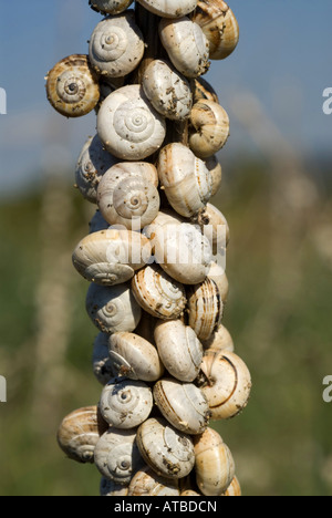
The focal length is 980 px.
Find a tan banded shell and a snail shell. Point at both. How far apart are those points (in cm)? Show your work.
Tan banded shell: at (73, 86), depth ≈ 21.1 cm
Snail shell: at (111, 256), depth ≈ 20.3 cm
Offset across the image ≈ 3.7 cm
Depth offset = 21.1 − 20.3 = 0.8 cm
Straight-line distance = √(offset across the image² + depth offset²) = √(3.7² + 0.8²) = 3.8 cm
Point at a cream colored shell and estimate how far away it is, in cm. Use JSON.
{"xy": [131, 124], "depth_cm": 20.3}
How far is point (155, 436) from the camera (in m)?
0.21
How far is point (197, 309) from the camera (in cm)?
21.1
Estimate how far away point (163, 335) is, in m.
0.21
